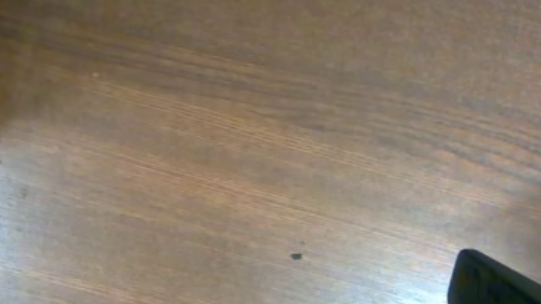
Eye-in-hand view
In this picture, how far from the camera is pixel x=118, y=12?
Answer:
~0.34 metres
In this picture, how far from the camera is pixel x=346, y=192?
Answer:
~0.38 metres
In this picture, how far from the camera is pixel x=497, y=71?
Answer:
~0.37 metres
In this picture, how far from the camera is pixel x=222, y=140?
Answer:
~0.36 metres
